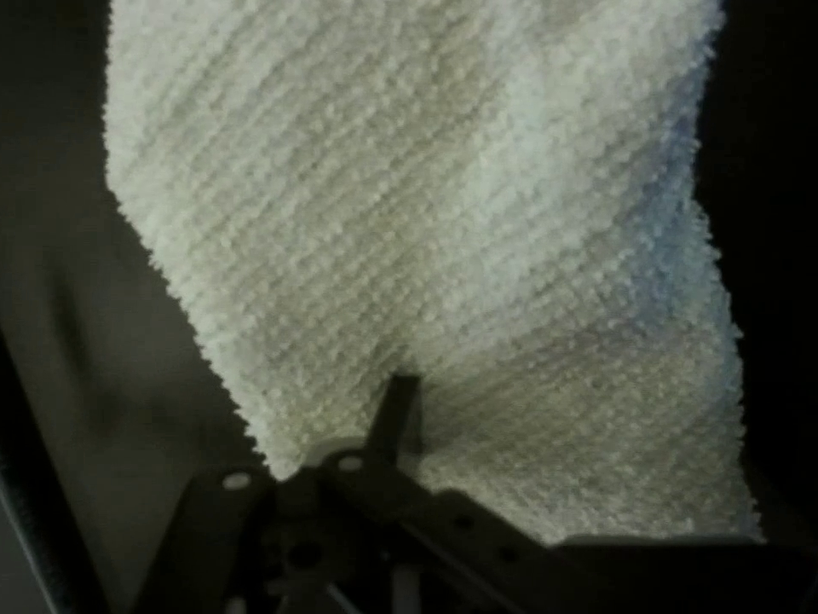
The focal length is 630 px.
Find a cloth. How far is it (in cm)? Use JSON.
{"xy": [440, 248], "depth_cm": 13.4}
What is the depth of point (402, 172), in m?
0.130
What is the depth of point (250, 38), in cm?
11.8
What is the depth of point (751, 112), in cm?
13.7
